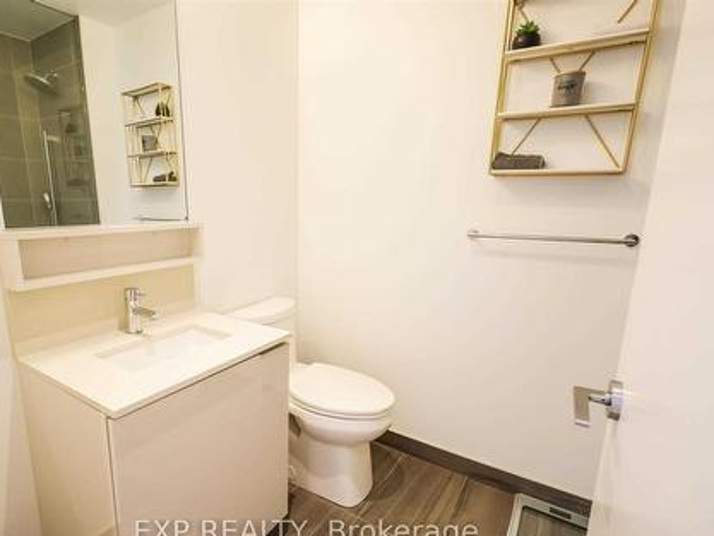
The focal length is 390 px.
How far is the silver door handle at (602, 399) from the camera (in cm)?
70.1
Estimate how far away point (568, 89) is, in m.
1.262
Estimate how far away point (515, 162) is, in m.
1.397
